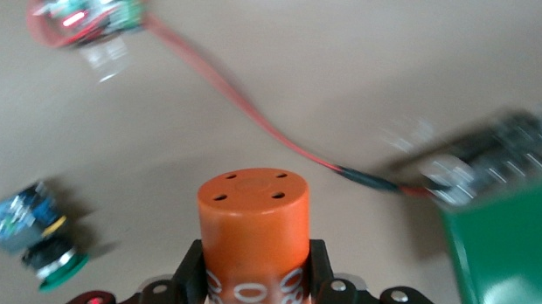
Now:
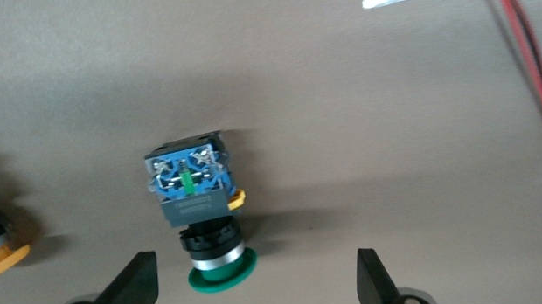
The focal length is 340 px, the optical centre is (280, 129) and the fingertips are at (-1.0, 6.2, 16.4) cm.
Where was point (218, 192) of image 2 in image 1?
[29, 228]
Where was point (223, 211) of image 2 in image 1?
[39, 238]
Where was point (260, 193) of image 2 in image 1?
[82, 214]
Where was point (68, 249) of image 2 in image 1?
out of view
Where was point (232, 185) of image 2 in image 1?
[52, 216]
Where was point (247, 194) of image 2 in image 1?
[73, 217]
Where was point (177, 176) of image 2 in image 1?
[2, 223]
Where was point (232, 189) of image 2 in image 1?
[50, 219]
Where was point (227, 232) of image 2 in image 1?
[57, 245]
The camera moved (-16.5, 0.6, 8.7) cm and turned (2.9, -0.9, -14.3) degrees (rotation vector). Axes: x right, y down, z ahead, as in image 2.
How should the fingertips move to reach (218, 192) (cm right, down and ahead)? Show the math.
In image 1: (29, 228)
Lens distortion: small
Without the rotation = (29, 228) rotated by (-2.9, 0.9, 14.3) degrees = (16, 181)
Disparity in x = 16 - 218 = -202 px
Pixels from centre = 16 - 280 = -264 px
Depth = (focal length * move right - pixels from centre * move ahead) / disparity = (340 * (-16.5) - (-264) * 8.7) / (-202) = (-5610 - (-2296.8)) / (-202) = -3313.2 / (-202) = 16.4 cm
Right of the camera = (x - centre x) * depth / focal length = (218 - 280) * 16.4 / 340 = -3.0 cm
Down from the camera = (y - centre y) * depth / focal length = (192 - 129) * 16.4 / 340 = 3.0 cm
Offset = (right, down, depth) - fingertips = (-3.0, 3.0, 16.4) - (-1.0, 6.2, 16.4) = (-2.0, -3.2, 0.0) cm
Between the fingers? no
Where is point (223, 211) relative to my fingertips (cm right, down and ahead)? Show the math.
In image 1: (39, 238)
Lens distortion: small
Without the rotation = (39, 238) rotated by (-2.9, 0.9, 14.3) degrees = (22, 193)
Disparity in x = 22 - 223 = -201 px
Pixels from centre = 22 - 280 = -258 px
Depth = (focal length * move right - pixels from centre * move ahead) / disparity = (340 * (-16.5) - (-258) * 8.7) / (-201) = (-5610 - (-2244.6)) / (-201) = -3365.4 / (-201) = 16.7 cm
Right of the camera = (x - centre x) * depth / focal length = (223 - 280) * 16.7 / 340 = -2.8 cm
Down from the camera = (y - centre y) * depth / focal length = (211 - 129) * 16.7 / 340 = 4.0 cm
Offset = (right, down, depth) - fingertips = (-2.8, 4.0, 16.7) - (-1.0, 6.2, 16.4) = (-1.8, -2.2, 0.3) cm
Between the fingers? no
